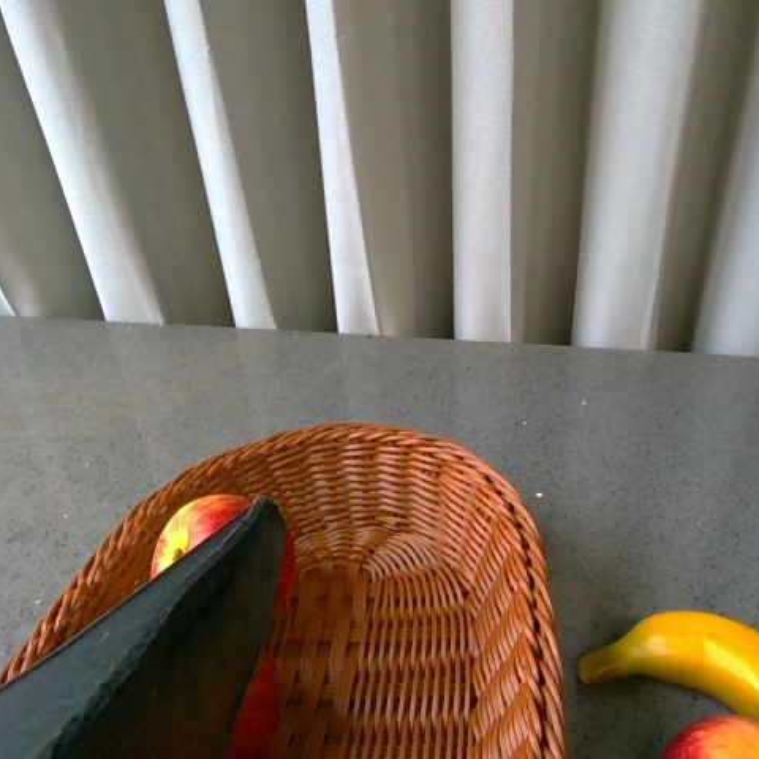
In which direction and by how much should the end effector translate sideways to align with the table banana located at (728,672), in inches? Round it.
right by 5
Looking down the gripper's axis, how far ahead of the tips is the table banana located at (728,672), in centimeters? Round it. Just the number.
13
